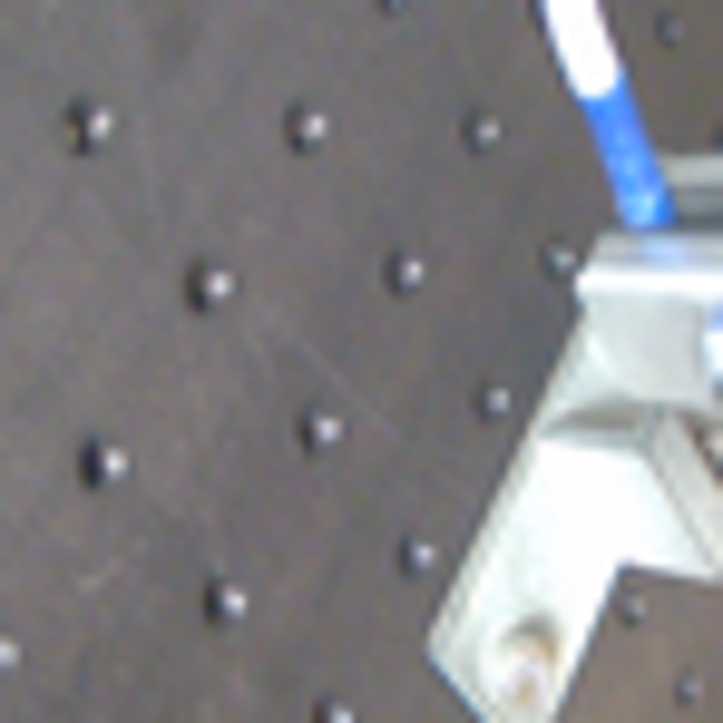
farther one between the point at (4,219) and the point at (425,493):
the point at (425,493)
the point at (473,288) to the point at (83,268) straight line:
0.067 m
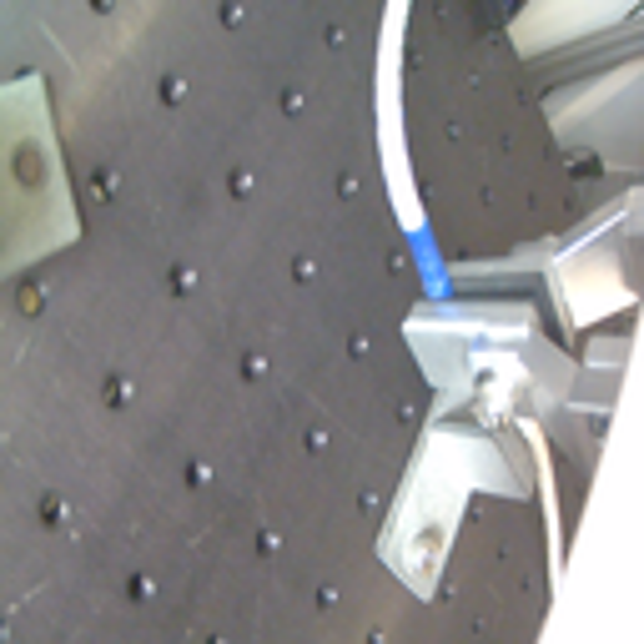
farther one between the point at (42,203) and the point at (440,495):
the point at (440,495)
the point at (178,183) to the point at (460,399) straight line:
0.104 m
